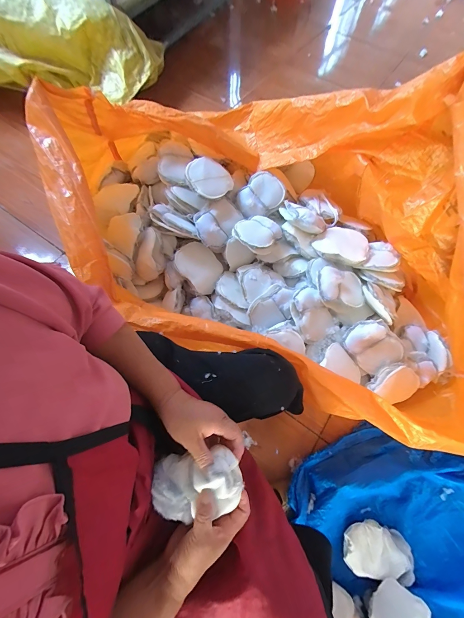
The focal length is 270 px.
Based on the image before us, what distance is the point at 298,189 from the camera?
3.975 feet

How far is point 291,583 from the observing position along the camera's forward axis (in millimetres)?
352

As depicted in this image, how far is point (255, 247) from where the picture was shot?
83.8 centimetres

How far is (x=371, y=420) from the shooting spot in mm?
634

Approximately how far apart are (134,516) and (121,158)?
1129 mm

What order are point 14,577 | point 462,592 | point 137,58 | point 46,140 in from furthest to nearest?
point 137,58 → point 462,592 → point 46,140 → point 14,577

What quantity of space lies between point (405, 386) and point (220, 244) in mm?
734

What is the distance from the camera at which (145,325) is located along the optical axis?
0.64 metres

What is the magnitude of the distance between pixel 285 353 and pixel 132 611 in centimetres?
46.6

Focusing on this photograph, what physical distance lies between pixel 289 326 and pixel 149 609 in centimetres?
61.5

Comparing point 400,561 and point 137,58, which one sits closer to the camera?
point 400,561

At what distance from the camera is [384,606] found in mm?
647

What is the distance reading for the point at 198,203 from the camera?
89.4 centimetres

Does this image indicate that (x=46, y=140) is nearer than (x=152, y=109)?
Yes

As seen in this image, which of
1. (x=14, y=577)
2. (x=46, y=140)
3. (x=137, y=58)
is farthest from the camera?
(x=137, y=58)

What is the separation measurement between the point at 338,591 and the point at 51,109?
137.1 cm

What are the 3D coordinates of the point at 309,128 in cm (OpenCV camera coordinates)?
(24.8, -58.0, 85.2)

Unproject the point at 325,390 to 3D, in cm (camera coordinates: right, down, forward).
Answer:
(22.1, 19.3, 62.8)

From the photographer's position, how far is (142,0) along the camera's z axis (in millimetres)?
1289

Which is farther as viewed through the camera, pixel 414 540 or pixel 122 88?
pixel 122 88

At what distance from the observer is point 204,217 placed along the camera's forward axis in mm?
874

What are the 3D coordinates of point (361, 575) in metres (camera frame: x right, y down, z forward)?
(0.339, 0.698, 0.695)

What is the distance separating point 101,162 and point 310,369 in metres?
0.98
